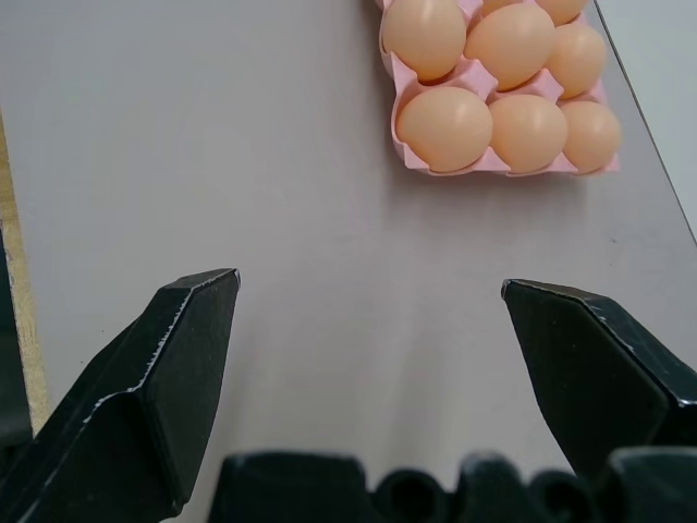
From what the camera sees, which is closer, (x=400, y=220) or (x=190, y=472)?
(x=190, y=472)

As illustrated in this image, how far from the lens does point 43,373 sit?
0.498 feet

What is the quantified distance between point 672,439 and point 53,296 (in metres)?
0.190

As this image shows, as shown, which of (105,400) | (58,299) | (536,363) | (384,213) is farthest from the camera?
(384,213)

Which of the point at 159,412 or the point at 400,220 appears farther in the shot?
the point at 400,220

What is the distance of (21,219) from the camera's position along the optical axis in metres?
0.168

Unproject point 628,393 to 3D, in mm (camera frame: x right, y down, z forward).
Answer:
(43, 20, 63)

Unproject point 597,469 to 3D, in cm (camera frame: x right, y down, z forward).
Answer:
(4.2, 3.5, 7.1)

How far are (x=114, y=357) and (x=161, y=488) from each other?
0.074ft

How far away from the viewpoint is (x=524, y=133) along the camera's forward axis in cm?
21.1

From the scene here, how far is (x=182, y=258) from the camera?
0.176m

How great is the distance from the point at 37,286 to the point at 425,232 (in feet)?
0.551

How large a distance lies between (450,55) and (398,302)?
12.2cm

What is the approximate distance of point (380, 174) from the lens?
21.9 centimetres

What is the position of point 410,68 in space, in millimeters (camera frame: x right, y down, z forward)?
(32, -92, 205)

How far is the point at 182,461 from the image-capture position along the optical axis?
6.7cm

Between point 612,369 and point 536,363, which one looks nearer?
point 612,369

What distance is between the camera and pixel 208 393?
0.266 ft

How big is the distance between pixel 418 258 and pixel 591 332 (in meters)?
0.138

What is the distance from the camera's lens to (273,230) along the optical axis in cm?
18.9

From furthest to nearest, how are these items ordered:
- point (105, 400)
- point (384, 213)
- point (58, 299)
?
point (384, 213) > point (58, 299) > point (105, 400)

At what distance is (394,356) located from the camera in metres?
0.189

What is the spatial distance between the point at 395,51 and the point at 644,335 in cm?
18.1
